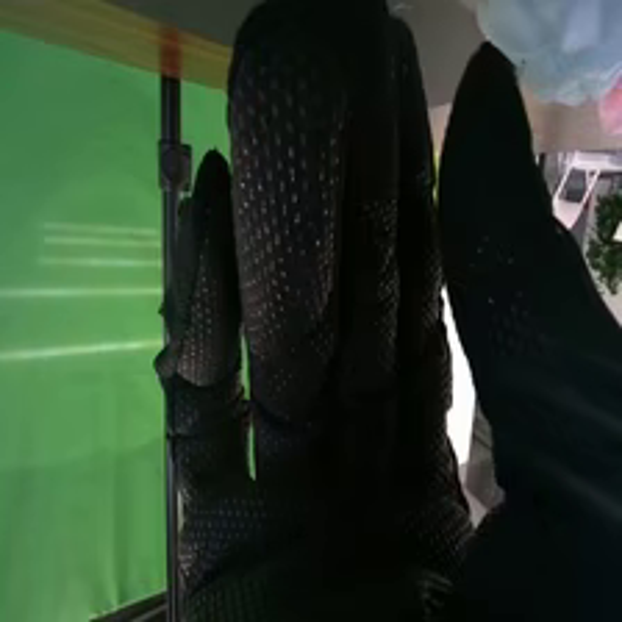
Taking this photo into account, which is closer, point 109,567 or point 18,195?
point 18,195

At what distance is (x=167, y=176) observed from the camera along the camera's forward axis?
357 millimetres

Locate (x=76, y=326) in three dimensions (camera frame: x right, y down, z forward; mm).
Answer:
(-786, 32, 1028)

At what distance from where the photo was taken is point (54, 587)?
108.5cm

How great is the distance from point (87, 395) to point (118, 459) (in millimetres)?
174

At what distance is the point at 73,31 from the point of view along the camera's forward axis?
0.26 metres

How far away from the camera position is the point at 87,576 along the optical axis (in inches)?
44.65

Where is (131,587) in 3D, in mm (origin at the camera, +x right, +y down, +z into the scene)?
(-713, 613, 1217)

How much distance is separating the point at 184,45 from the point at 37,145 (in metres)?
0.98

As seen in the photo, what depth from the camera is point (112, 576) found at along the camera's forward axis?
1177mm

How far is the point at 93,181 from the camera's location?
999mm

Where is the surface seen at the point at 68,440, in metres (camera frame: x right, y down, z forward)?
(-0.840, 0.252, 1.062)

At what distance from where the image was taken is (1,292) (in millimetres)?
926

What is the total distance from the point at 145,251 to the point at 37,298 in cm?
31.4

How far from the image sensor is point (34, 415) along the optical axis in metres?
1.01

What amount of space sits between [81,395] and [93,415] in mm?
53

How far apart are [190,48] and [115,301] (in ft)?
3.28

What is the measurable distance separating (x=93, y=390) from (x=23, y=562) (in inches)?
14.67

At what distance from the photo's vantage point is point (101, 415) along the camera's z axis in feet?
3.62
